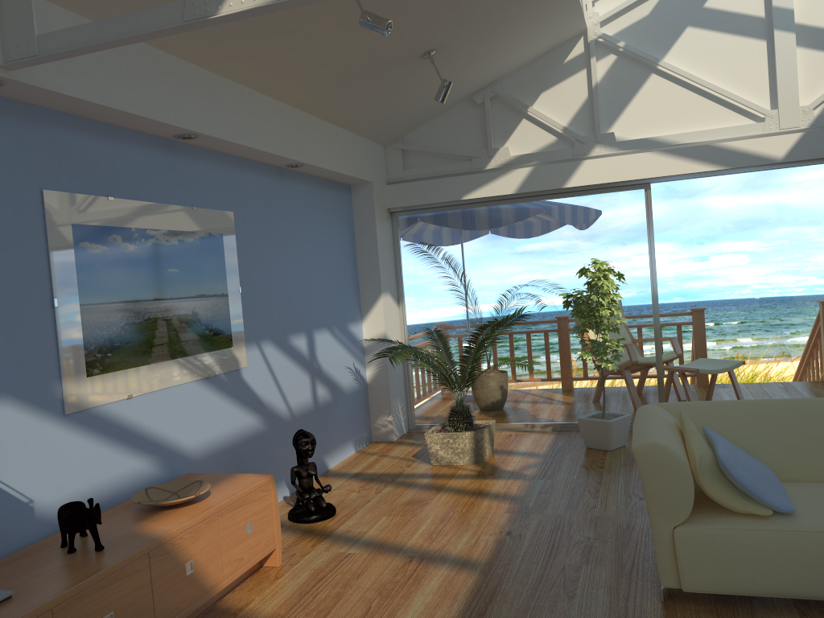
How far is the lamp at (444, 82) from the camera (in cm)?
485.9
